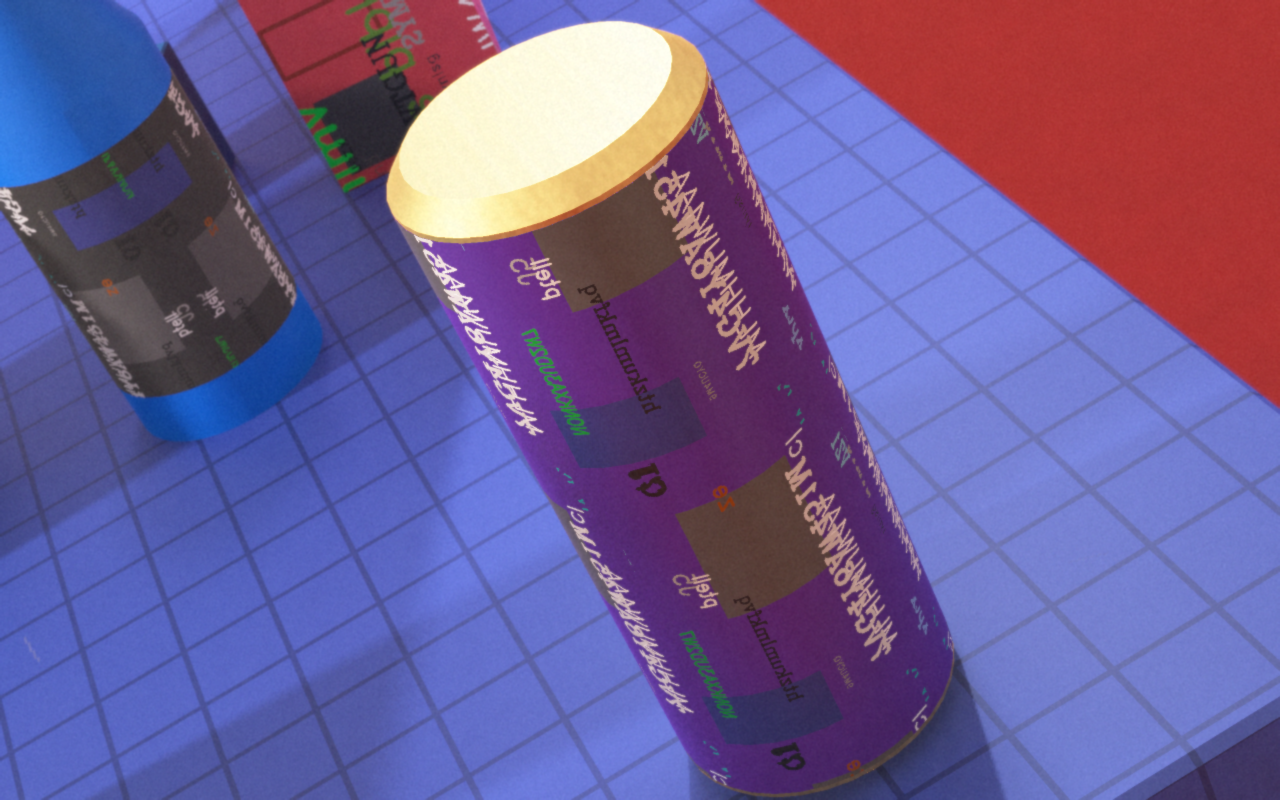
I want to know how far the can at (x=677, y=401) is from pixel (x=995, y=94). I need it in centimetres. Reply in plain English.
175 cm or so.
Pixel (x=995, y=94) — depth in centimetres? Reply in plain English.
About 206 cm from the camera.
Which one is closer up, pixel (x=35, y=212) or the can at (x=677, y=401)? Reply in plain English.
The nearer one is the can at (x=677, y=401).
